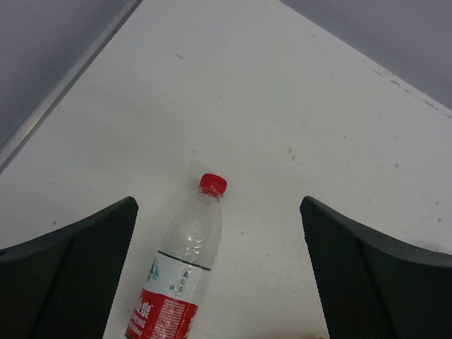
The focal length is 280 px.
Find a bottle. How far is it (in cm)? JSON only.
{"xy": [165, 310], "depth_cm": 26.0}
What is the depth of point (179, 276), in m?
0.270
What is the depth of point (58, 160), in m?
0.328
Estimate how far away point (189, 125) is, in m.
0.374
